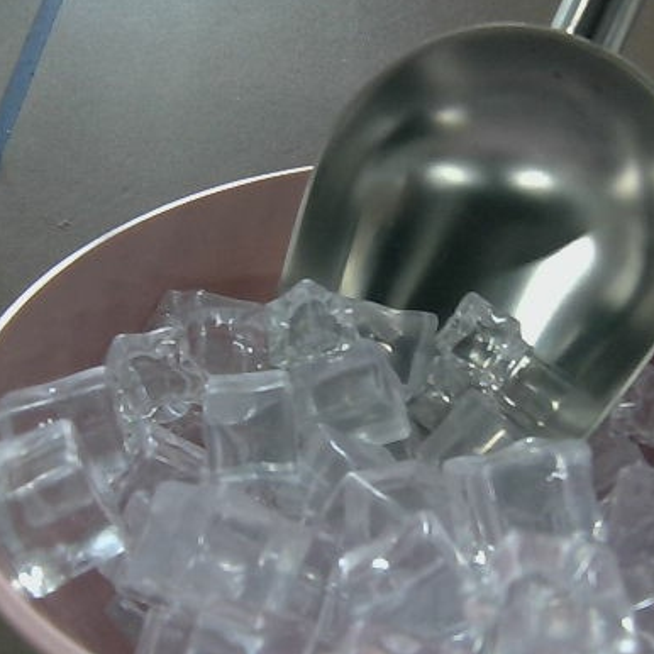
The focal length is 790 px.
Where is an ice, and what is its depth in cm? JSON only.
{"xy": [39, 509], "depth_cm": 16.9}
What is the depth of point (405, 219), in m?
0.211
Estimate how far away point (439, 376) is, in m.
0.191
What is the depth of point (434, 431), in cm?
18.5
